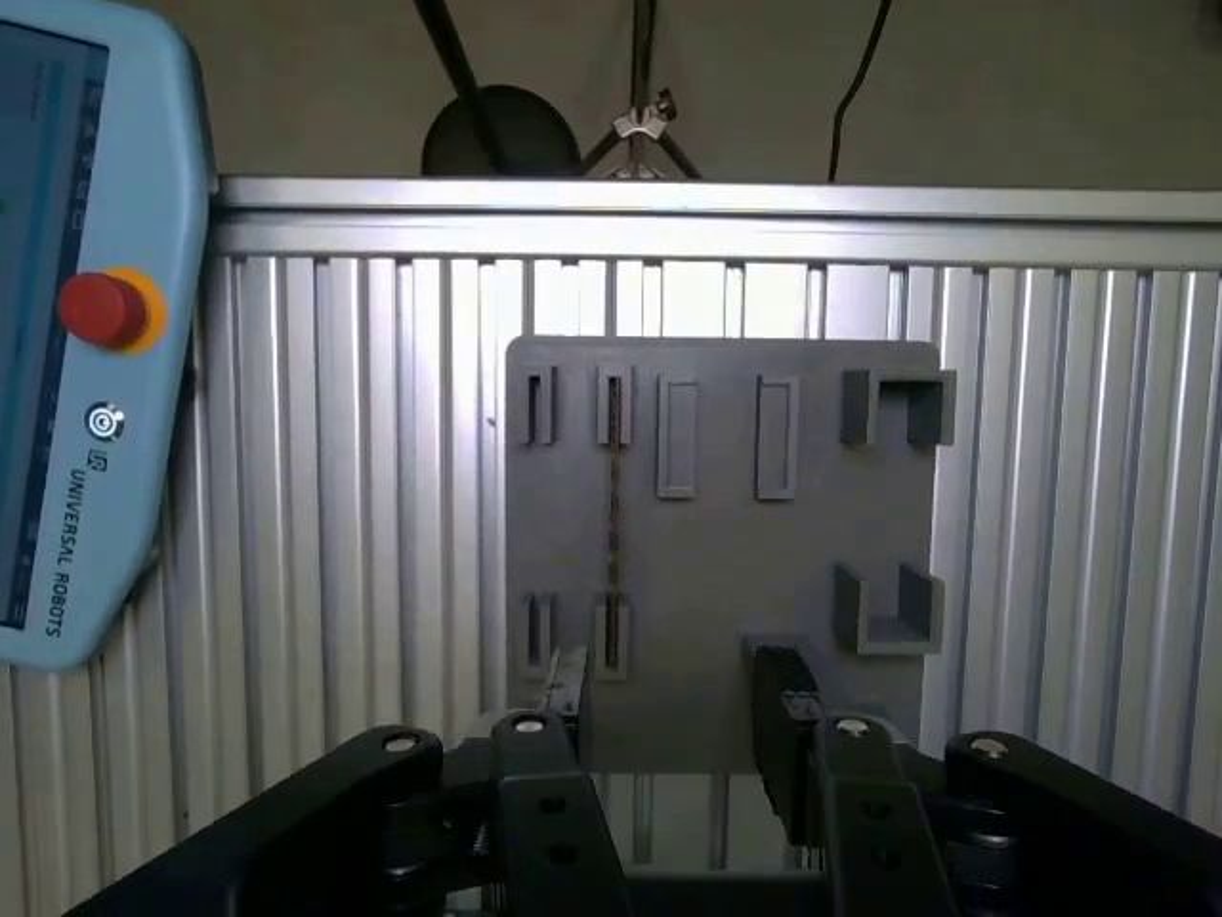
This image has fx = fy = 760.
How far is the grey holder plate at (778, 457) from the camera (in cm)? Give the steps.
True size ≈ 21.3 cm
Edge pixels: (730, 342), (730, 770)
Size in the image = 770 - 342 = 428 px
Distance = focal length · true size / size in the image = 760 · 21.3 / 428 = 37.8 cm
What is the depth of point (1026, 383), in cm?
36.5
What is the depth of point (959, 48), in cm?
112.1
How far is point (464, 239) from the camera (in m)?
0.359
